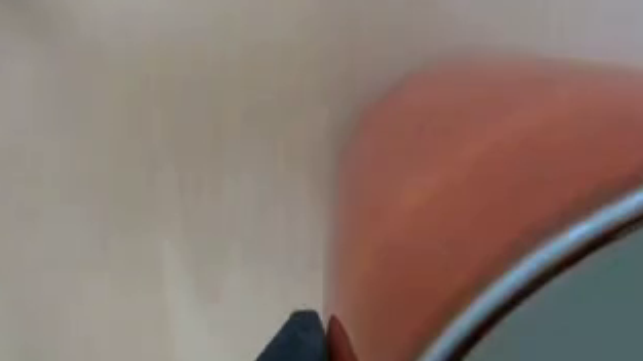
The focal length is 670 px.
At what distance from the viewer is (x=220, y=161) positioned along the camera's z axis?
0.18 metres

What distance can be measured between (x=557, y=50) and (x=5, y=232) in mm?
162

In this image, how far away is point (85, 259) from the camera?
0.620 feet

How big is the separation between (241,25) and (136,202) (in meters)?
0.06

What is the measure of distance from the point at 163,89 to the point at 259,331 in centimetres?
7.9

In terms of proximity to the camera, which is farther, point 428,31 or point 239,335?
point 239,335

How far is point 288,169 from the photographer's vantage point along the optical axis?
188mm

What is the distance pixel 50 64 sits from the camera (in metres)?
0.17

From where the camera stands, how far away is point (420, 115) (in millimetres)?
183

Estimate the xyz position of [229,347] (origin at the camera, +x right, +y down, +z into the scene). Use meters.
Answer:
(-0.029, 0.052, 0.204)

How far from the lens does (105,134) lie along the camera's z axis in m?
0.18

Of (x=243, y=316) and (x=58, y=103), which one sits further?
(x=243, y=316)

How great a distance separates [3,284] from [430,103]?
133 mm

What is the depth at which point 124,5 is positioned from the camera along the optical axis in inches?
6.66

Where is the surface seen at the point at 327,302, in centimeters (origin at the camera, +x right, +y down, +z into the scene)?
(0.1, 3.6, 19.6)

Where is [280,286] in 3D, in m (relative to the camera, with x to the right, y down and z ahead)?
(-0.013, 0.032, 0.199)

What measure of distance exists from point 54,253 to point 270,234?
6.3 centimetres

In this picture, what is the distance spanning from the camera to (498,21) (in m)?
0.18

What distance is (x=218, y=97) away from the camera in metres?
0.18

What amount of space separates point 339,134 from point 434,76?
0.097 ft
